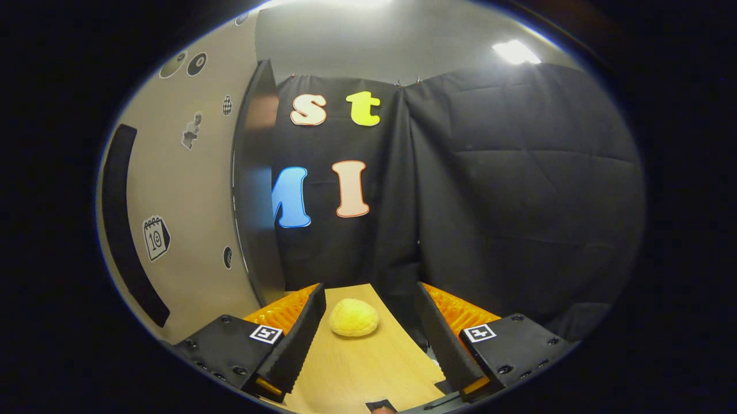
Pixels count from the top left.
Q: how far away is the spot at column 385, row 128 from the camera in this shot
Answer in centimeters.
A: 87.3 cm.
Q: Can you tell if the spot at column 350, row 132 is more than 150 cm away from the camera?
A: Nope.
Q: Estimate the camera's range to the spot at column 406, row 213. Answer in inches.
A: 34.7 in.
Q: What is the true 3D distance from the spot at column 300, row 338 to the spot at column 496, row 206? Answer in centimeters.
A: 76.2 cm.
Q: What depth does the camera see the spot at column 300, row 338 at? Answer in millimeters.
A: 72 mm.
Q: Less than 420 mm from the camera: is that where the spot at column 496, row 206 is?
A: Nope.
